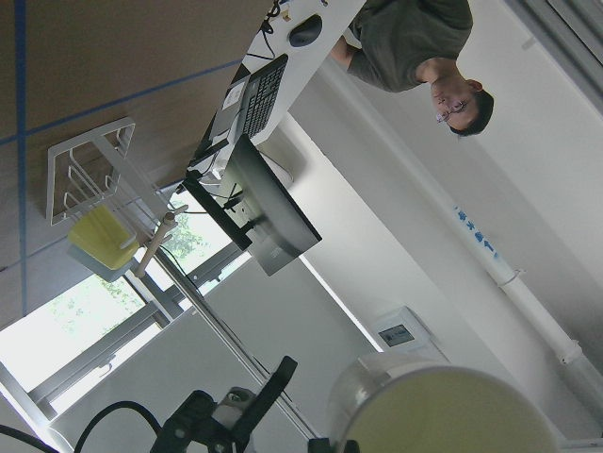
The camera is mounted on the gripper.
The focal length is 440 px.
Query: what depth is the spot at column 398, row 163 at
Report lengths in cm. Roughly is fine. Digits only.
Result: 254
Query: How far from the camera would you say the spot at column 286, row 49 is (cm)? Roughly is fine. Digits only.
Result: 118
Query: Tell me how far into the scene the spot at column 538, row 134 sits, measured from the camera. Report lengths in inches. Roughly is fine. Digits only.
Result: 93
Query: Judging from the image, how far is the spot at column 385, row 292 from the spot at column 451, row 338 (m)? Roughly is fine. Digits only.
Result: 0.45
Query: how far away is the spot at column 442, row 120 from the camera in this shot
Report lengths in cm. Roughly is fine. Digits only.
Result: 176
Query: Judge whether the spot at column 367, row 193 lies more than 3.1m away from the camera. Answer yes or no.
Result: no
